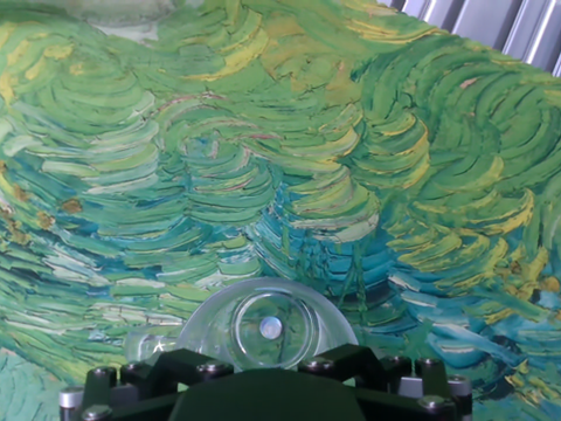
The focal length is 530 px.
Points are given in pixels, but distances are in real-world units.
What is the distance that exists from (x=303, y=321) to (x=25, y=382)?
20.0 cm

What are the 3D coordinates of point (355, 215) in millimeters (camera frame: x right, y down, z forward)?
(54, 4, 379)

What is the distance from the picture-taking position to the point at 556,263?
0.38m

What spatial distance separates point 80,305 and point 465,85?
1.040ft

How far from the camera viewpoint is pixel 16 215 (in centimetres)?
37.8

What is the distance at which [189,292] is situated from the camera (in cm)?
37.5

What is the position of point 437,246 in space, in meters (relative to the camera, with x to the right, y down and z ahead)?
(0.112, 0.025, 0.377)

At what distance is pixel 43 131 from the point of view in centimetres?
38.1

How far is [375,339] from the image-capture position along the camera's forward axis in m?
0.37

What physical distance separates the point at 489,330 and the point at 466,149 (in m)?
0.13

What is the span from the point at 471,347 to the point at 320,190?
15.2 centimetres

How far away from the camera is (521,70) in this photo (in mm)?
382

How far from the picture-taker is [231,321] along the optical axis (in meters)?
0.37

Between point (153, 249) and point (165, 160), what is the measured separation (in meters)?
0.06

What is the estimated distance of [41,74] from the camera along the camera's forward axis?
0.38m

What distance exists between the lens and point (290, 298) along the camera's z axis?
374 millimetres

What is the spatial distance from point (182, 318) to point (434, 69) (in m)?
0.25

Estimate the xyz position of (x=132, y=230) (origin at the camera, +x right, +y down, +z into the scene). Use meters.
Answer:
(-0.106, 0.015, 0.377)
